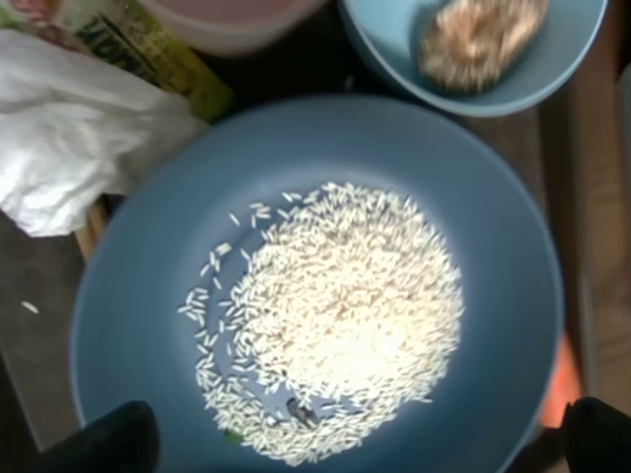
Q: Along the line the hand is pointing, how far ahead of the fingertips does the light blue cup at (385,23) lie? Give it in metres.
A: It's 0.169 m.
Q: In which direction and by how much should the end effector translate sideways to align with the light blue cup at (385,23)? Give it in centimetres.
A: My estimate is 1.1 cm to the right.
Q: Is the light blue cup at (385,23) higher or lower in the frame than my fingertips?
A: The light blue cup at (385,23) is higher in the frame.
